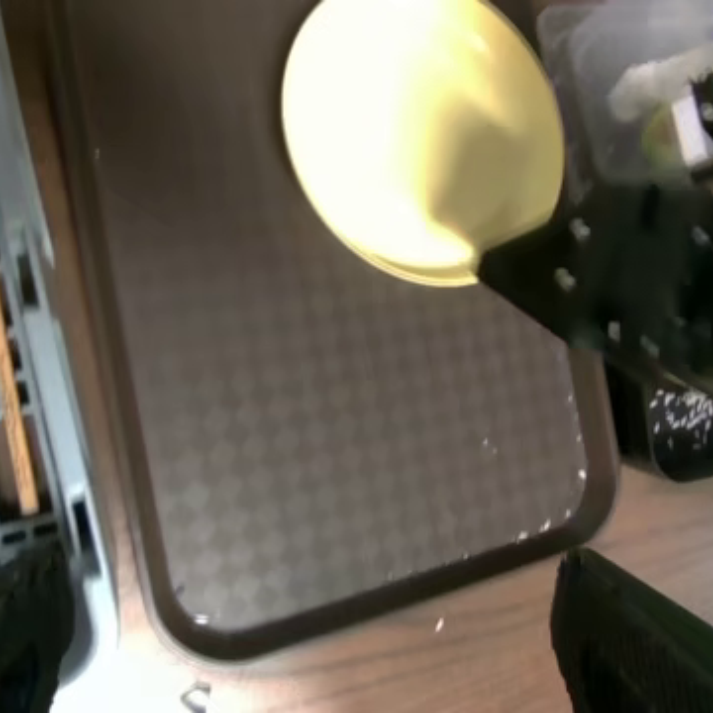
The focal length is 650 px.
**How far from the tips of my gripper is the yellow plate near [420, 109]? [mm]**
~354 mm

**Would a move to the left bring the gripper in line with the dark brown serving tray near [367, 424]? (yes/no)**
no

**How much farther forward along the approach axis is the dark brown serving tray than the fingertips? [mm]**
~241 mm

